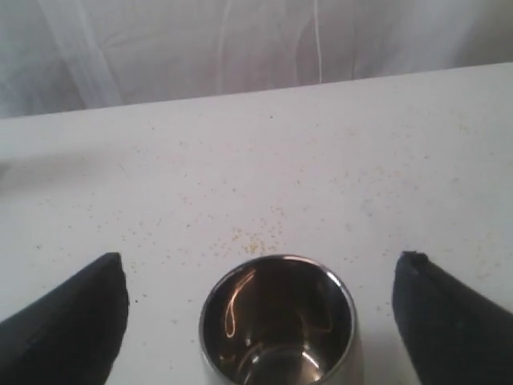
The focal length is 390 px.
In the plane perpendicular to the gripper's axis, the tool must move to align with the small steel cup by 1 cm to the right and 8 cm down.
Ignoring sideways offset, the small steel cup is ahead of the fingertips along the tool axis by 7 cm.
